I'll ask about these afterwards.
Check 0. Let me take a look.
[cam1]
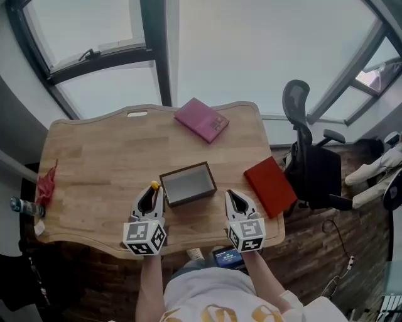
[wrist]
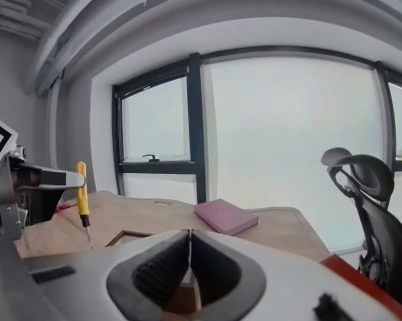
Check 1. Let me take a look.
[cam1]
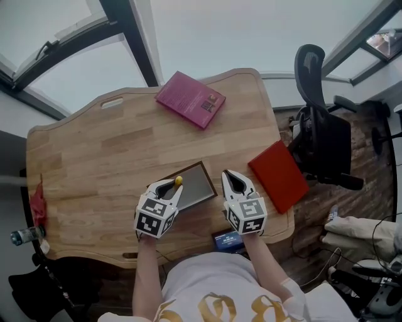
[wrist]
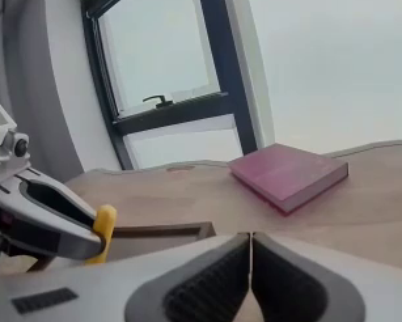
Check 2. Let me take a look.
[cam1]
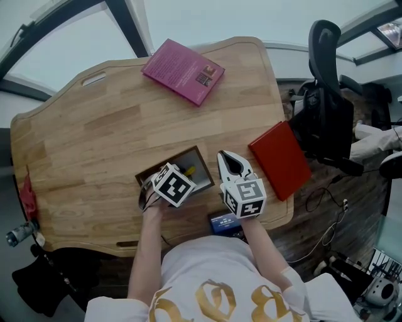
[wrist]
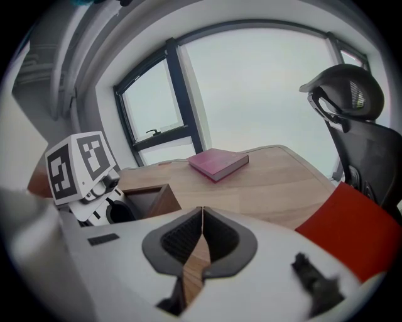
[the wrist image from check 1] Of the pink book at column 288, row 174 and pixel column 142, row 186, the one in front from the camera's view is the pink book at column 288, row 174.
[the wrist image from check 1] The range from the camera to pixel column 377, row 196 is 23.2 cm.
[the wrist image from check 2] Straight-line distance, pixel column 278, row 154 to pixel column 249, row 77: 69.7 cm.
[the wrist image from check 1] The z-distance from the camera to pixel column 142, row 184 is 64.3 cm.
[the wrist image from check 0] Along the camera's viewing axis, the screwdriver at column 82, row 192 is 16.8 cm out.
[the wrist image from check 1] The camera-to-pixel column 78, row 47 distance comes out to 108.7 cm.
